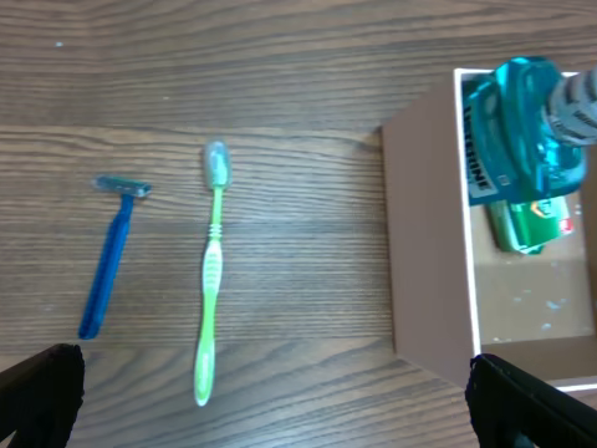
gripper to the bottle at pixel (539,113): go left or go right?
right
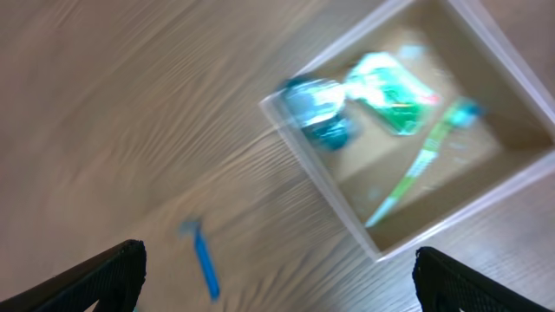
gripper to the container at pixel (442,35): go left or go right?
right
